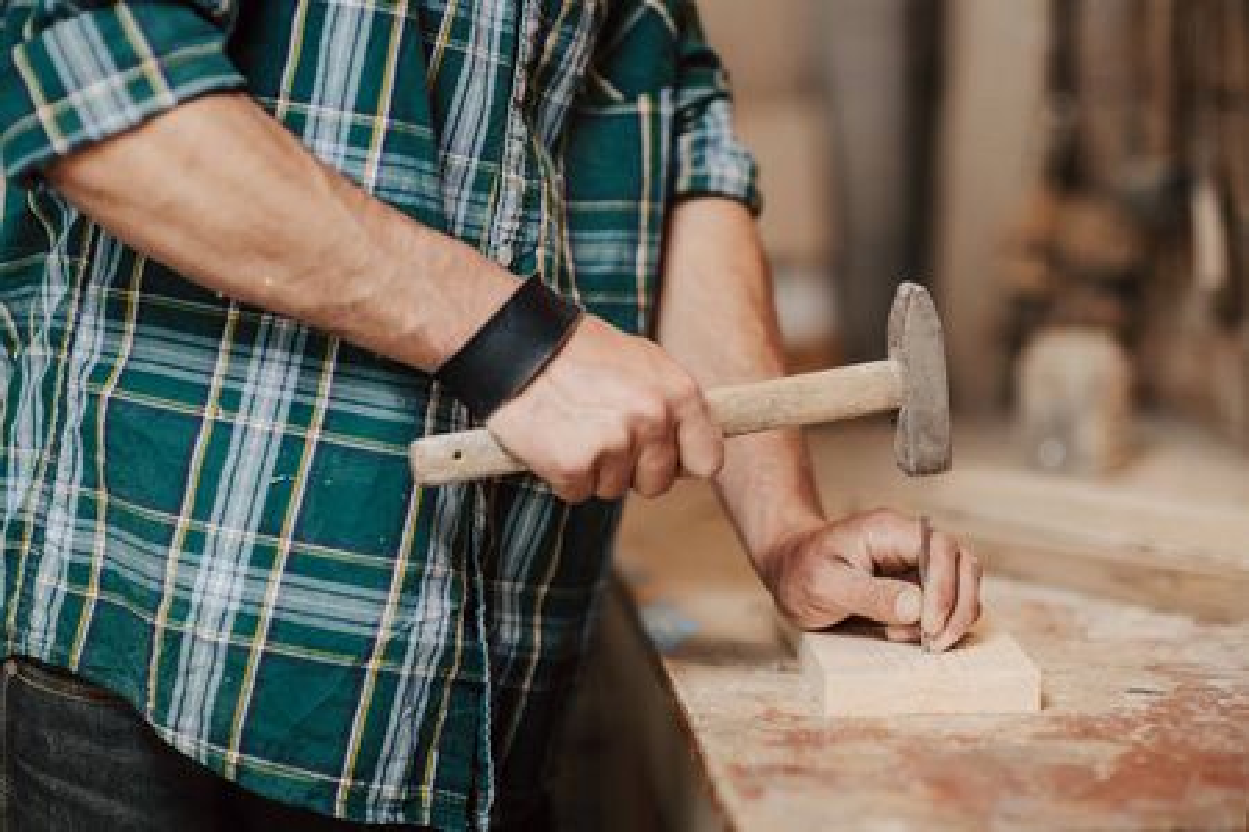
> i need the depth for the leather bracelet
[A] 450.2 centimetres [B] 931.9 centimetres [C] 217.5 centimetres [D] 105.1 centimetres
D
> How far is the hammer located at (786, 406) from me, looking through this camera?
[A] 112.4 centimetres [B] 165.4 centimetres
A
> What's the spatial distance between the small wooden block located at (920, 675) and the hammer located at (786, 406)?
[A] 16.8 centimetres [B] 28.7 centimetres
A
> What depth would a depth sensor at the camera report for the small wooden block?
[A] 110.7 centimetres [B] 510.4 centimetres [C] 237.7 centimetres [D] 51.6 centimetres
A
> distance from camera to the spot at pixel (48, 461)?
[A] 111.1 centimetres [B] 186.2 centimetres
A
> distance the leather bracelet located at (509, 348) and the spot at pixel (48, 461)
[A] 27.5 centimetres [B] 12.5 centimetres
A
> the depth at the spot at pixel (90, 492)?
[A] 950.0 centimetres [B] 110.7 centimetres [C] 463.9 centimetres [D] 226.6 centimetres
B
> what depth is the spot at pixel (567, 472) at
[A] 105.7 centimetres [B] 50.2 centimetres
A
